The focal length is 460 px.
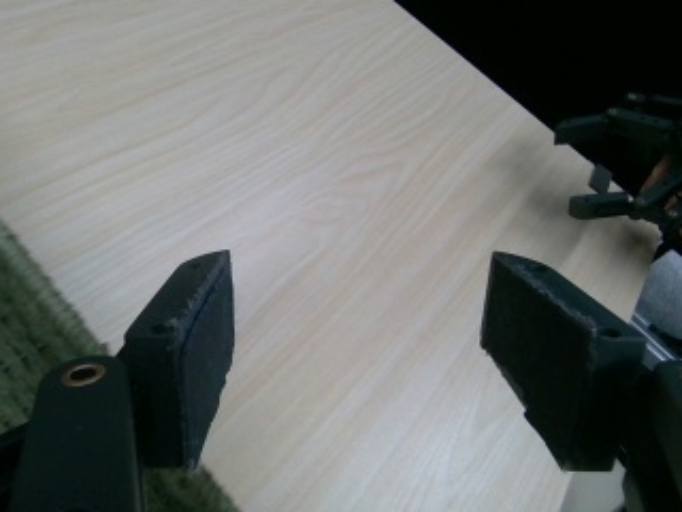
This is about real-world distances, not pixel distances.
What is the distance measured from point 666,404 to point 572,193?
0.456 meters

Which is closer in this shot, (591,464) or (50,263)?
(591,464)

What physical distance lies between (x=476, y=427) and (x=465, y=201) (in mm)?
191

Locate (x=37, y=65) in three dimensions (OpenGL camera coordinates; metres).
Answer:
(-0.215, 0.135, -0.316)

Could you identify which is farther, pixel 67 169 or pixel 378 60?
pixel 378 60

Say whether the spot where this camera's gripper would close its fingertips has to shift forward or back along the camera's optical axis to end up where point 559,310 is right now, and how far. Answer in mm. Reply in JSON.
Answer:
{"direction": "back", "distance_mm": 36}

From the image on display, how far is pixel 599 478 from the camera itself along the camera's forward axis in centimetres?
31.7

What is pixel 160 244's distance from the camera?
0.929 feet

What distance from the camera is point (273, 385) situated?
0.874 feet

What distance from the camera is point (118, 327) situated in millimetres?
250

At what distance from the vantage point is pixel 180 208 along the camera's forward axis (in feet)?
0.987

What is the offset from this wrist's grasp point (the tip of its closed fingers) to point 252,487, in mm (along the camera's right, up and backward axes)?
(-50, -112, -123)

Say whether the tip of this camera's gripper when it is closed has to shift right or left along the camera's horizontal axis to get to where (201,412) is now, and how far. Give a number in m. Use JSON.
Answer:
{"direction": "left", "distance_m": 0.028}

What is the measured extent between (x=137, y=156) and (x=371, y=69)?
0.256m

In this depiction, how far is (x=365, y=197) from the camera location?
0.369 meters

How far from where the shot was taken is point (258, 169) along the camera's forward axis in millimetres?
343

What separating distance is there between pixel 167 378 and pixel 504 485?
28.1 centimetres

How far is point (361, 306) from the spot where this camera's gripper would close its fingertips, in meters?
0.203

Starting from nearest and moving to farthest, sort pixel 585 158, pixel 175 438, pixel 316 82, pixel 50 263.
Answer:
pixel 175 438 → pixel 50 263 → pixel 316 82 → pixel 585 158

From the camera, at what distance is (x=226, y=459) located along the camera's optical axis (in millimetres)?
239

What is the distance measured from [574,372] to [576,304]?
0.038 feet

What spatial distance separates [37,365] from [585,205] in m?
0.390

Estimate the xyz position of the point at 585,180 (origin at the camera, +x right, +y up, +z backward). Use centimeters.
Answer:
(25.2, 7.8, -48.9)

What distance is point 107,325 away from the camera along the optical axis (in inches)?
9.77

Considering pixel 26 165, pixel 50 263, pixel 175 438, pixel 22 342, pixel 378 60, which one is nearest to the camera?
pixel 175 438

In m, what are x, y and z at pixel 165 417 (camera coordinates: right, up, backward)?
(-0.027, -0.025, -0.070)

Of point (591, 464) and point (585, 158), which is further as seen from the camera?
point (585, 158)
